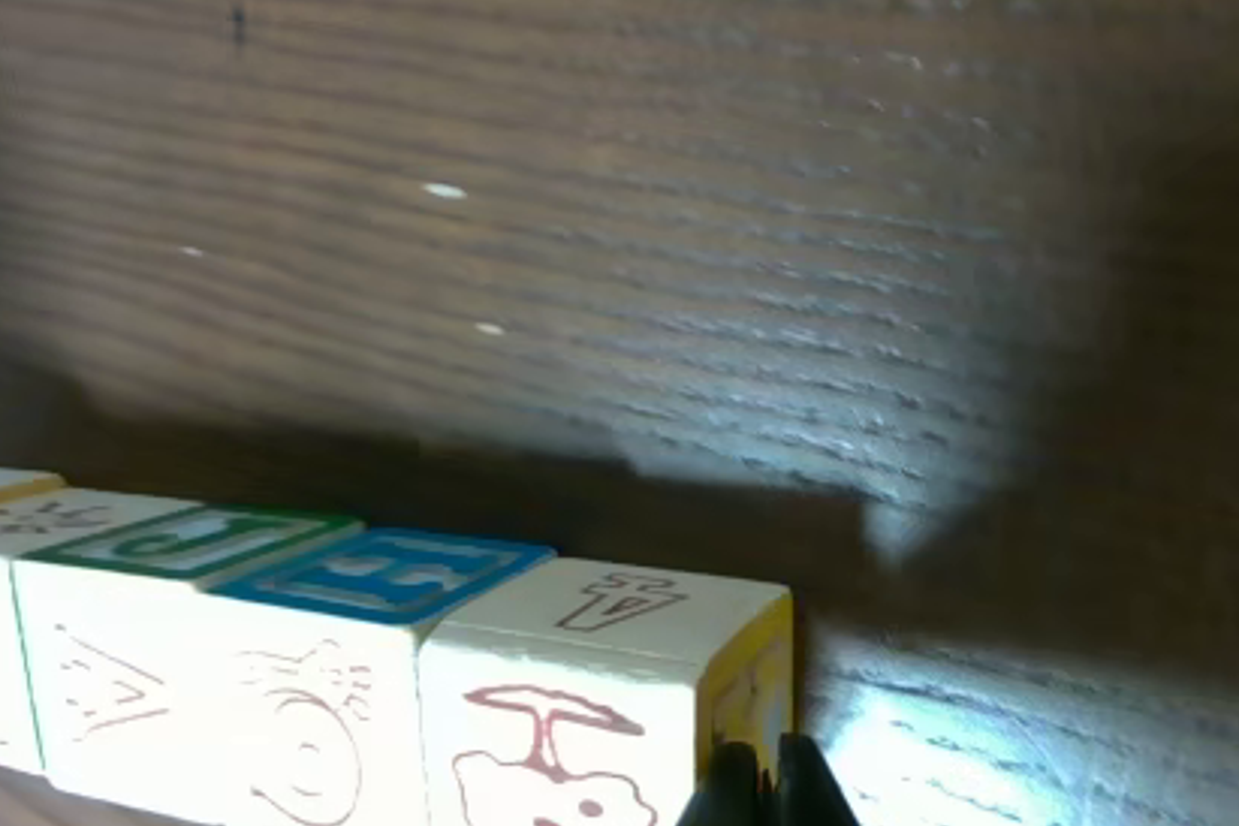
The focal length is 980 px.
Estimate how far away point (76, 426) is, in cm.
14.9
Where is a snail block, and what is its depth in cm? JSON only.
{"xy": [125, 646], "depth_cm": 10.6}
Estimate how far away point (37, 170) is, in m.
0.142
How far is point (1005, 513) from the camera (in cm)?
10.3
